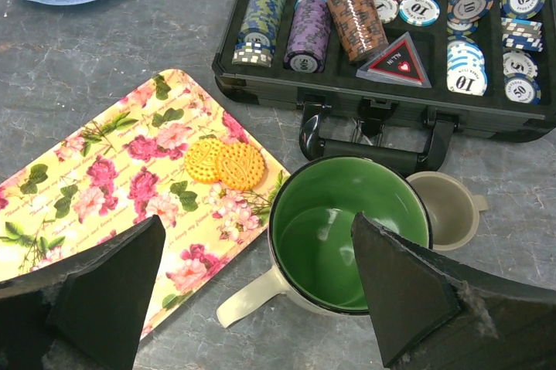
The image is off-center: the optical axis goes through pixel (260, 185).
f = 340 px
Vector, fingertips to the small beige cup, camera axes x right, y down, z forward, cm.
[16.7, 0.2, 13.4]
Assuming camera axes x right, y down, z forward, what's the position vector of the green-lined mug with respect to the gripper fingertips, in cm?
[6.7, -1.6, 11.8]
